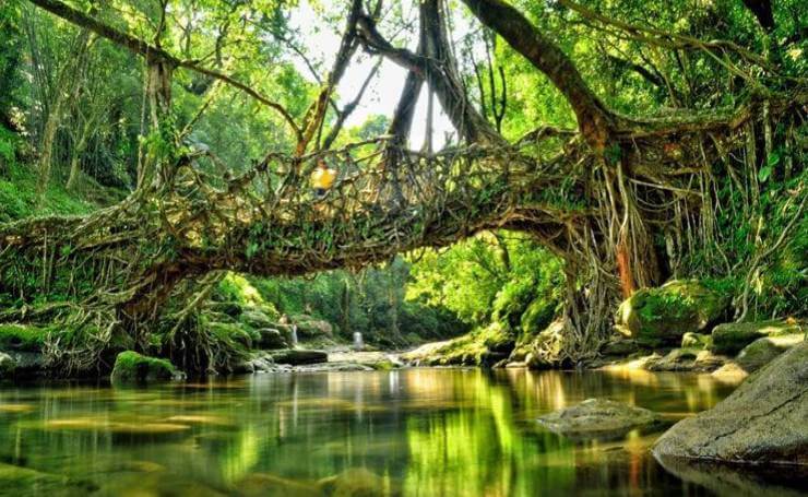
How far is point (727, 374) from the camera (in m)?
5.832
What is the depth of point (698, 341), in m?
7.617
